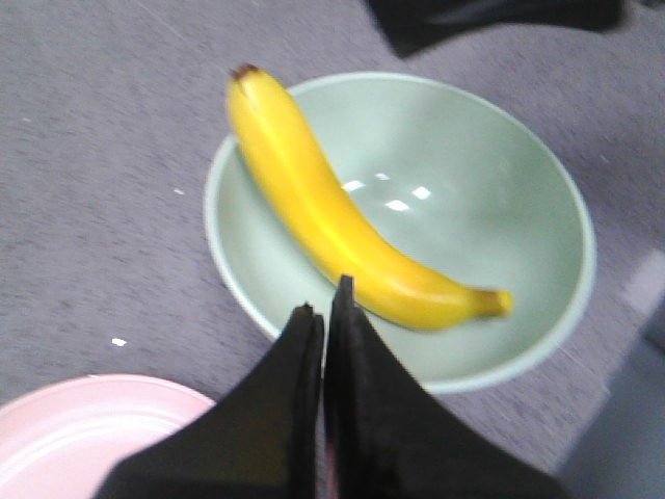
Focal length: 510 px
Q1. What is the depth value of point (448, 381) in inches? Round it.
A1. 8 in

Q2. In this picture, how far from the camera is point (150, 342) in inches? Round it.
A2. 12 in

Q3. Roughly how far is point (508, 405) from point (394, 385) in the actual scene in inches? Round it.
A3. 10 in

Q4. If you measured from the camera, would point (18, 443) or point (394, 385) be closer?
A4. point (394, 385)

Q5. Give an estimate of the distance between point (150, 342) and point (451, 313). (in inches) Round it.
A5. 7 in

